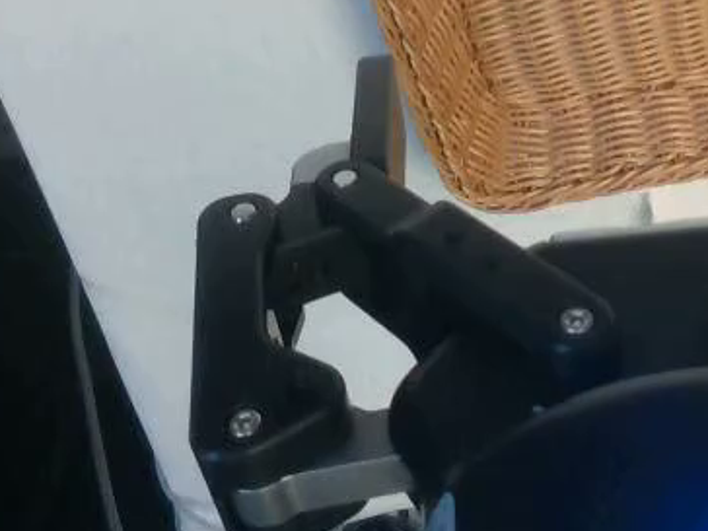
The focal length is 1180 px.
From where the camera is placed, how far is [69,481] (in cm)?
129.0

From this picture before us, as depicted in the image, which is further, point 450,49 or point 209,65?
point 209,65

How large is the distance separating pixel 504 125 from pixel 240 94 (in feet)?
0.503

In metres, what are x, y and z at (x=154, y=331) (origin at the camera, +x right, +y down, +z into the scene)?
(-0.137, 0.045, 0.826)

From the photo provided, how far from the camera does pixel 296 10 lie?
2.096 feet

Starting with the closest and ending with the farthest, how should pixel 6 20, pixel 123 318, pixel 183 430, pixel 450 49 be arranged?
pixel 450 49 < pixel 6 20 < pixel 123 318 < pixel 183 430

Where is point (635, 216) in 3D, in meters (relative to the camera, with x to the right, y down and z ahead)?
(0.169, -0.029, 0.703)

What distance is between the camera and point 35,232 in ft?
5.899

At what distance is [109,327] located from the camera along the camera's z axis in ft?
2.713

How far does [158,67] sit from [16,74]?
0.274ft

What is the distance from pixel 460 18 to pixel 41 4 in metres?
0.229

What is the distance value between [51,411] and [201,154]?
2.651ft

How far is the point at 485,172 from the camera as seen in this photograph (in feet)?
2.112

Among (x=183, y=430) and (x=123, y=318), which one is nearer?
(x=123, y=318)

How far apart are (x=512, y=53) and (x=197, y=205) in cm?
23.0

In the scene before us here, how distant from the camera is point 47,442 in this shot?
1.370 m

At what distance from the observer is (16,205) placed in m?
1.793

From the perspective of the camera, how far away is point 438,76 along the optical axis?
0.601m

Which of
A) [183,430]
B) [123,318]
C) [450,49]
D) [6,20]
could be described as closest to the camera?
[450,49]

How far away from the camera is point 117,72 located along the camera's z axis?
67.9 cm

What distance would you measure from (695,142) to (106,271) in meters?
0.390

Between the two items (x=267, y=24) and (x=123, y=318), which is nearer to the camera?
(x=267, y=24)

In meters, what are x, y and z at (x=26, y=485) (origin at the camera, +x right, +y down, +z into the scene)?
(-0.353, 0.237, 1.317)
